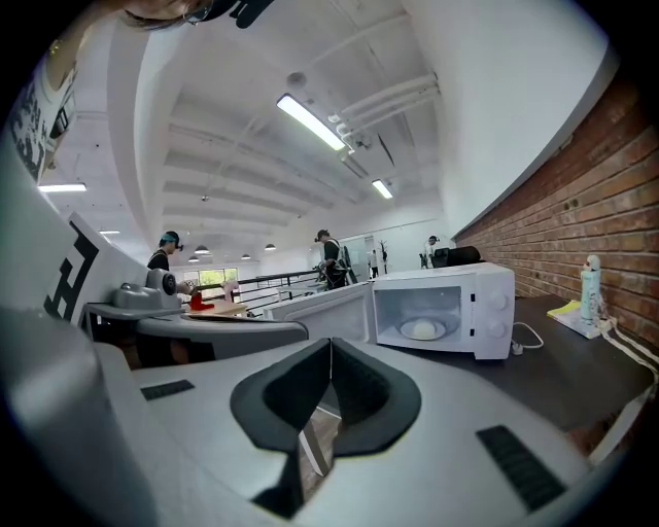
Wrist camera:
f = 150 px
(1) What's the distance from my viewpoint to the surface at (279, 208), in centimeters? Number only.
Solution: 481.0
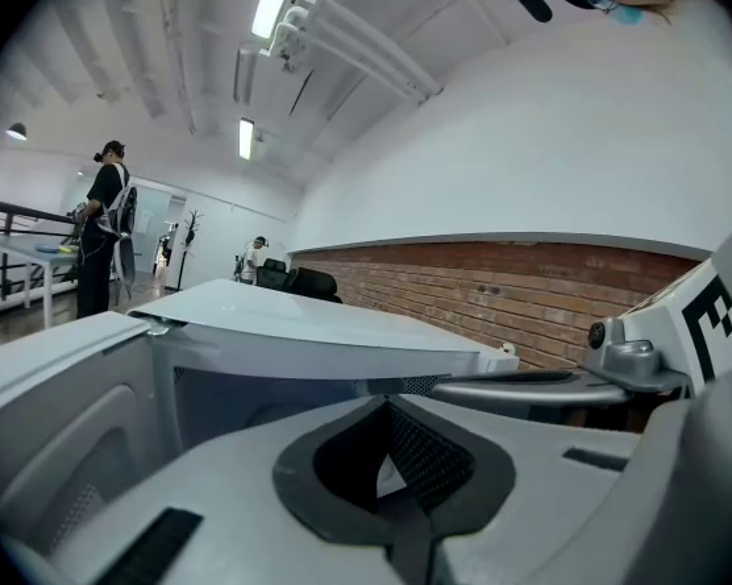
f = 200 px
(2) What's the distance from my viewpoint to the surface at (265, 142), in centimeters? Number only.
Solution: 286.7
